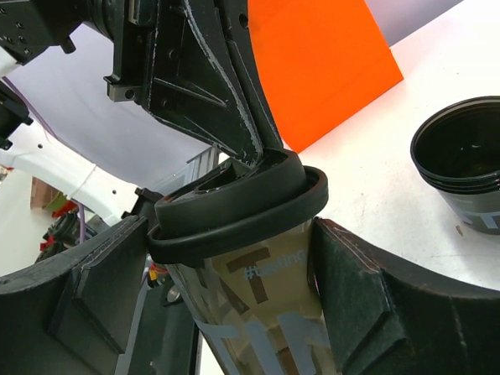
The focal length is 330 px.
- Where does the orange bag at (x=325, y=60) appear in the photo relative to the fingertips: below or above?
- In the photo, the orange bag at (x=325, y=60) is above the fingertips.
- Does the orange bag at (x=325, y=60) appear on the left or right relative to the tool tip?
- From the hand's current position, the orange bag at (x=325, y=60) is to the right.
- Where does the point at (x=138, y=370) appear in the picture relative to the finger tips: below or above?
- In the picture, the point at (x=138, y=370) is below the finger tips.
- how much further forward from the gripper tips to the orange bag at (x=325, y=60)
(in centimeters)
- Along where the gripper points, the separation between its tips and the orange bag at (x=325, y=60) is 36.0 centimeters.
